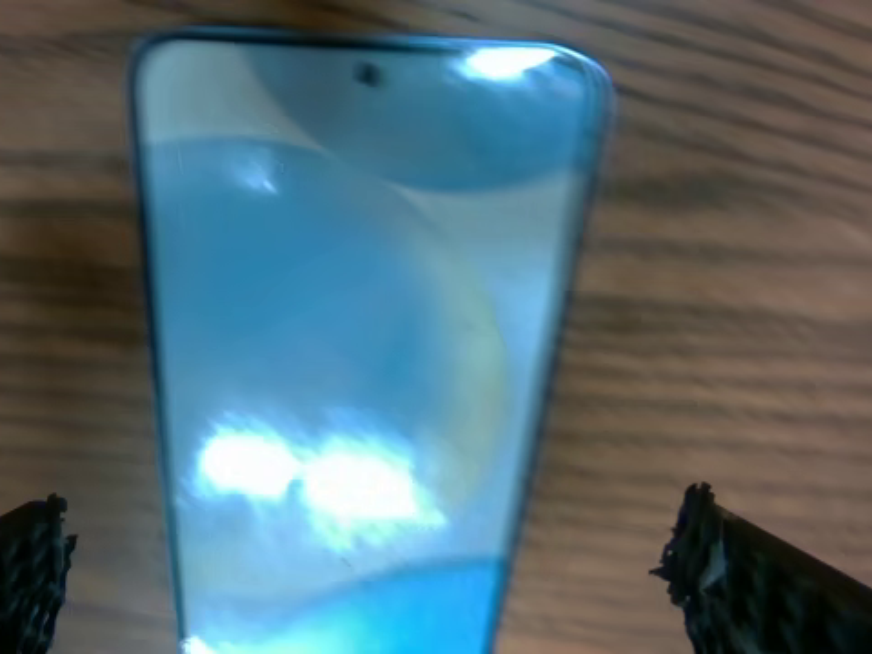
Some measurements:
Prompt: In this image, is the phone at [369, 166] less than 6 in from the tips of the fingers? Return a boolean.
Response: True

